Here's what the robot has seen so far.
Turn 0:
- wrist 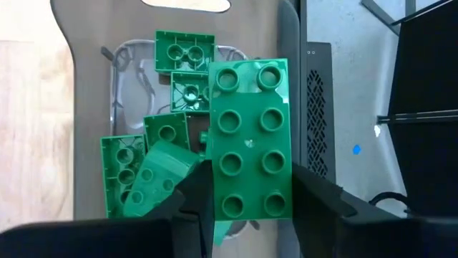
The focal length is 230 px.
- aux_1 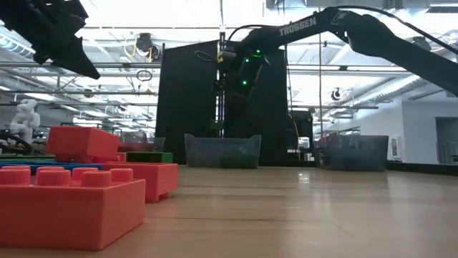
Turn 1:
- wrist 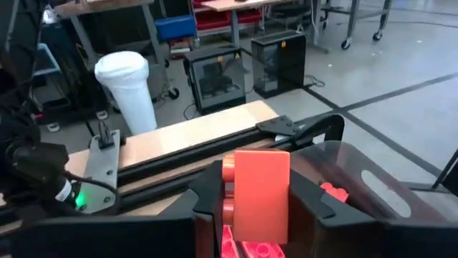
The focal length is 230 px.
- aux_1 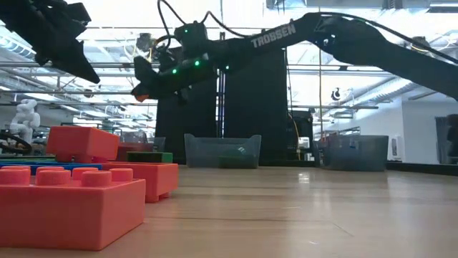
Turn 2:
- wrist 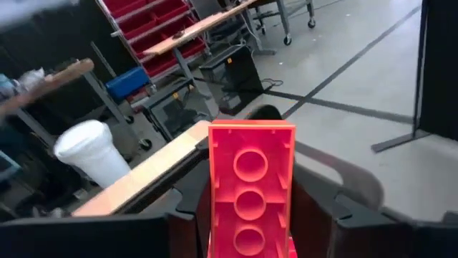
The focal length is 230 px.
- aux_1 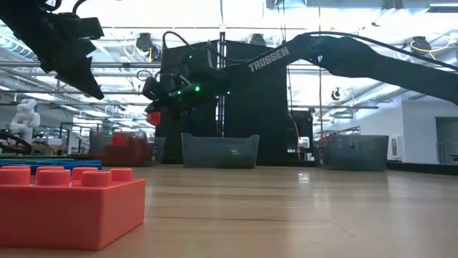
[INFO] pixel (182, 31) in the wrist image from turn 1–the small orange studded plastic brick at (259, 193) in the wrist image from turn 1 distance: 334.5 cm.
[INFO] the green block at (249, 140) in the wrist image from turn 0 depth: 9.1 cm.
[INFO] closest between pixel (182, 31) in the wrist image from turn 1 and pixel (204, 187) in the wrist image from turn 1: Pixel (204, 187) in the wrist image from turn 1.
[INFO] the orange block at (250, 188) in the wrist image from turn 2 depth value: 9.1 cm.
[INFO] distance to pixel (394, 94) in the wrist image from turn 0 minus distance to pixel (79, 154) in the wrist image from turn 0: 104.0 cm.
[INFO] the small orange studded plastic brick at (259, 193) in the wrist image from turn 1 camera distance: 8.1 cm.
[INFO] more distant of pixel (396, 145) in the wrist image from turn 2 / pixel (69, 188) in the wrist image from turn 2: Pixel (69, 188) in the wrist image from turn 2.
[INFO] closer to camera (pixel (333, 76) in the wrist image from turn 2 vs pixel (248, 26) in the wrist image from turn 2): Pixel (333, 76) in the wrist image from turn 2.
